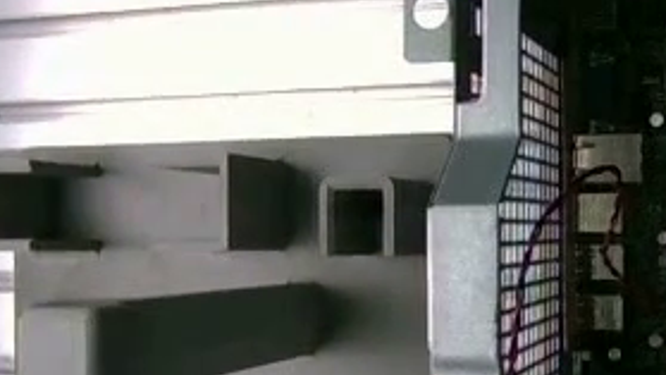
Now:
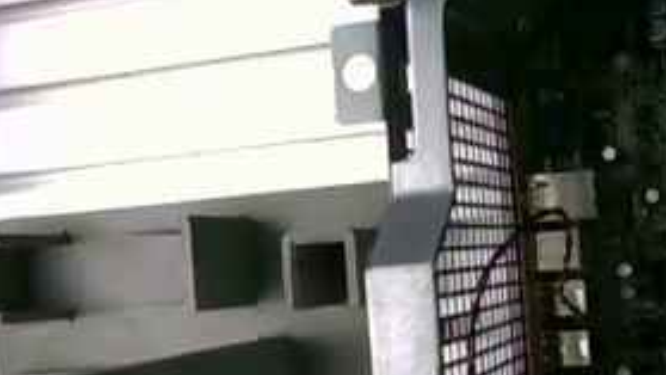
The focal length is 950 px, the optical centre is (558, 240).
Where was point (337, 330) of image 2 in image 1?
[368, 280]
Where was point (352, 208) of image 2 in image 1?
[391, 158]
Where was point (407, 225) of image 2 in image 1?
[470, 167]
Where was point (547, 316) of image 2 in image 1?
[583, 278]
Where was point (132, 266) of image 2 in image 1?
[162, 202]
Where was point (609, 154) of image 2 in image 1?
[657, 120]
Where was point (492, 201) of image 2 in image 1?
[543, 157]
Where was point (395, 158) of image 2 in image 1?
[460, 100]
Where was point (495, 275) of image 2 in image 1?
[544, 230]
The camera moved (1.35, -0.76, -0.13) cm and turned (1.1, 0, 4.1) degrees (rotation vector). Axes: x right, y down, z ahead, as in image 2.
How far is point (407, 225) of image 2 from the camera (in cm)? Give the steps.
In image 1: (470, 167)
Lens distortion: small
Corrected for the turn = (470, 167) rotated by (-1.1, 0, -4.1) degrees = (466, 192)
Parallax in x = 466 − 407 = 59 px
Pixels from centre = 466 − 558 = -92 px
Depth = (focal length × move right − pixels from centre × move ahead) ÷ parallax = (950 × 1.35 − (-92) × (-0.13)) ÷ 59 = (1282.5 − 11.96) ÷ 59 = 1270.54 ÷ 59 = 21.5 cm
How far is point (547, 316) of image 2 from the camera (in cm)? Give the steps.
In image 1: (583, 278)
Lens distortion: small
Corrected for the turn = (583, 278) rotated by (-1.1, 0, -4.1) degrees = (586, 294)
Parallax in x = 586 − 547 = 39 px
Pixels from centre = 586 − 558 = 28 px
Depth = (focal length × move right − pixels from centre × move ahead) ÷ parallax = (950 × 1.35 − 28 × (-0.13)) ÷ 39 = (1282.5 − (-3.64)) ÷ 39 = 1286.14 ÷ 39 = 33.0 cm
